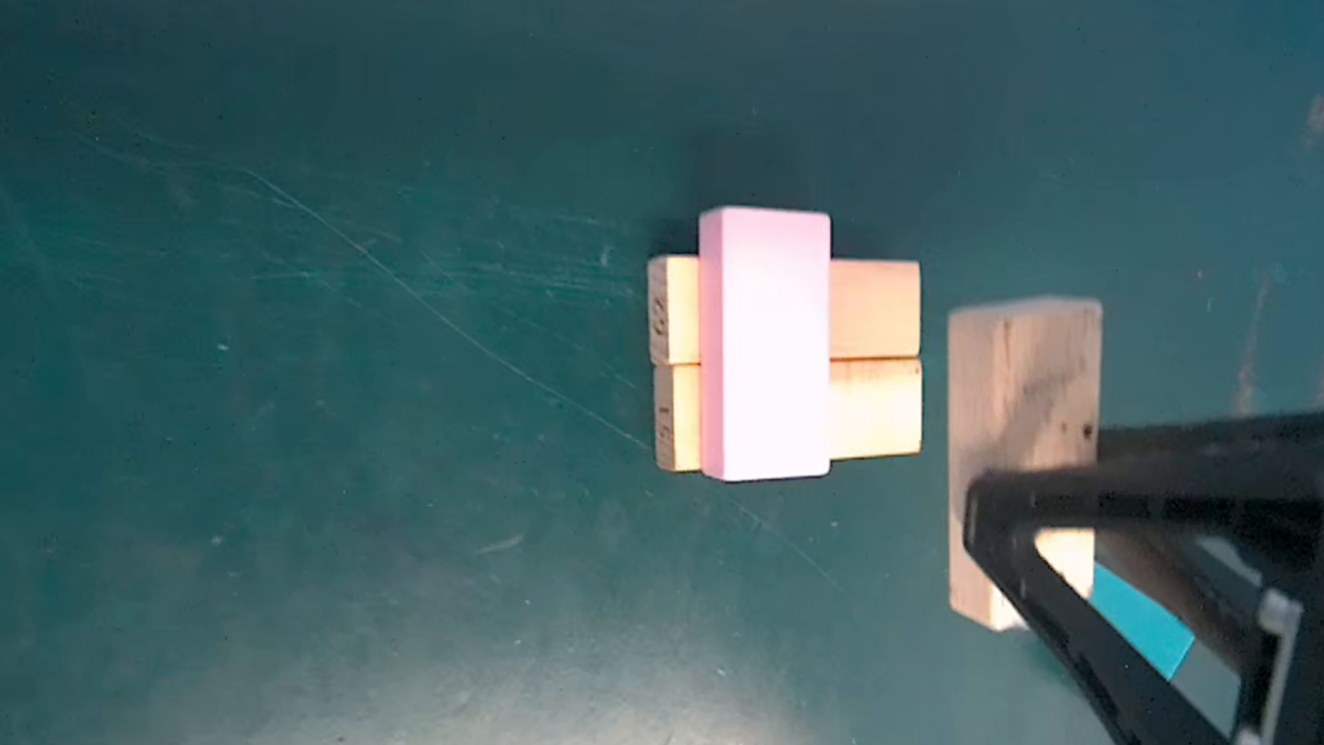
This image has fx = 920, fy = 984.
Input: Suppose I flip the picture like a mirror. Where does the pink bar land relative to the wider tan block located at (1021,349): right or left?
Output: Right
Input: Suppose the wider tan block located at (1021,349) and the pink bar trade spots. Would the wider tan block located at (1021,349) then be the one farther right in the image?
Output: No
